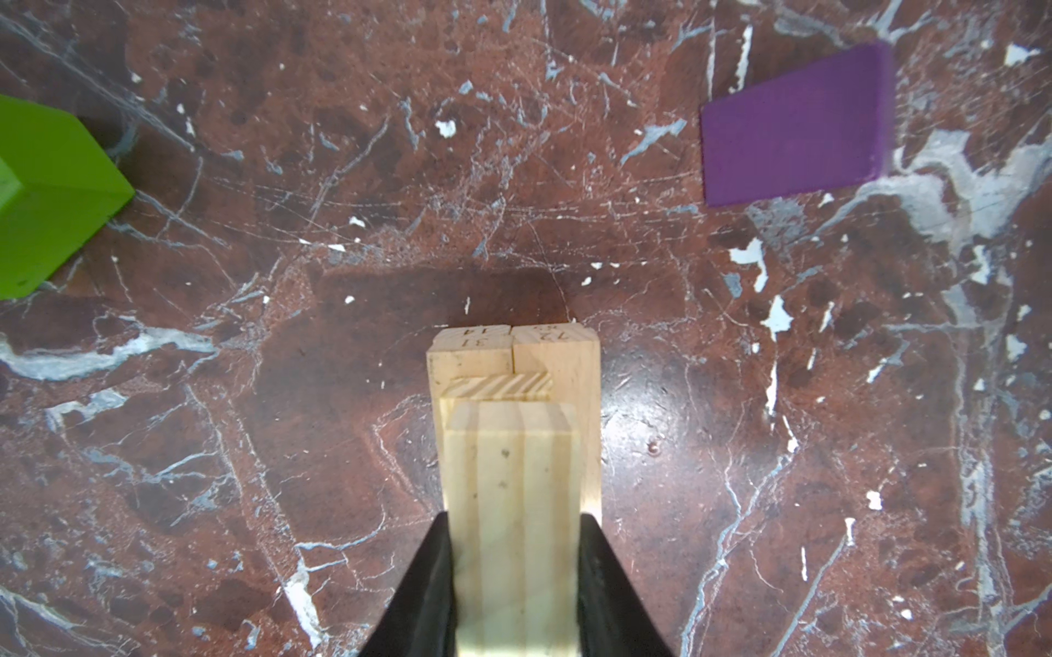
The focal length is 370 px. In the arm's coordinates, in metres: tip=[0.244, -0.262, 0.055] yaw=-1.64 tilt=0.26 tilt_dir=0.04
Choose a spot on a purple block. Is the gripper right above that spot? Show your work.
Purple block: at (792, 131)
Going straight down, the gripper lands at: (520, 540)
Gap right in the image ≈ 0.073 m
Gap up in the image ≈ 0.097 m
Image right, in the arm's axes = (cos(yaw), sin(yaw)) = (cos(-1.64), sin(-1.64)) = (-0.069, -0.998)
Image up, in the arm's axes = (-sin(yaw), cos(yaw)) = (0.998, -0.069)
Move = gap right · image right + gap up · image up = 0.073 · (-0.069, -0.998) + 0.097 · (0.998, -0.069) = (0.092, -0.080) m
New position = tip + move = (0.244, -0.262) + (0.092, -0.080) = (0.336, -0.342) m
Distance to move = √(0.092² + (-0.080)²) = 0.122 m
Lined up (within 0.02 m)? 0.122 ≥ 0.02, so no
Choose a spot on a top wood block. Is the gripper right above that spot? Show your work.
Top wood block: at (512, 467)
Going straight down, the gripper lands at: (520, 540)
Gap right in the image ≈ -0.002 m
Gap up in the image ≈ 0.026 m
Image right, in the arm's axes = (cos(yaw), sin(yaw)) = (cos(-1.64), sin(-1.64)) = (-0.069, -0.998)
Image up, in the arm's axes = (-sin(yaw), cos(yaw)) = (0.998, -0.069)
Move = gap right · image right + gap up · image up = -0.002 · (-0.069, -0.998) + 0.026 · (0.998, -0.069) = (0.026, 0.000) m
New position = tip + move = (0.244, -0.262) + (0.026, 0.000) = (0.270, -0.262) m
Distance to move = √(0.026² + 0.000²) = 0.026 m
Lined up (within 0.02 m)? 0.026 ≥ 0.02, so no
